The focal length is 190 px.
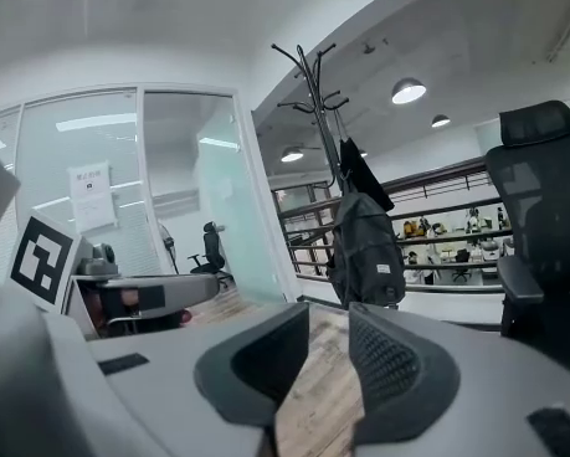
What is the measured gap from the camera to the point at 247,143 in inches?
71.72

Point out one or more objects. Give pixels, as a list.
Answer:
- glass wall [188,184]

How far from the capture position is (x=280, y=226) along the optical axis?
6.385ft

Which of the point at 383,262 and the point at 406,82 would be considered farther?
the point at 406,82

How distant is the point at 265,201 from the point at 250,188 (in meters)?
0.203

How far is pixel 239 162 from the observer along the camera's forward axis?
1.923 metres

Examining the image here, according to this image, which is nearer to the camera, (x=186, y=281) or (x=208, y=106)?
(x=186, y=281)

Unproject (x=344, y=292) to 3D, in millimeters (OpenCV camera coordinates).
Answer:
(213, 241, 657)

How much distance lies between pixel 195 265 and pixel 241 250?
2.036m

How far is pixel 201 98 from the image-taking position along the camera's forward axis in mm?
2148

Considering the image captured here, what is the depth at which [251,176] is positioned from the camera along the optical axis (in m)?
1.831

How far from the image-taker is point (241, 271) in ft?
8.260

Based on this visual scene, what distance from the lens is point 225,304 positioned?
2.723m

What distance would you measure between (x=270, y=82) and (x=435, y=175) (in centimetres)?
171.3

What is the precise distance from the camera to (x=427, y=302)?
3.314 feet

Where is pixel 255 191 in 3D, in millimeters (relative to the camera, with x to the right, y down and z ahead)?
(-296, -353, 1837)

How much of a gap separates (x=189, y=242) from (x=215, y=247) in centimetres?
68.1

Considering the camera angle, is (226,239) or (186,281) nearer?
(186,281)
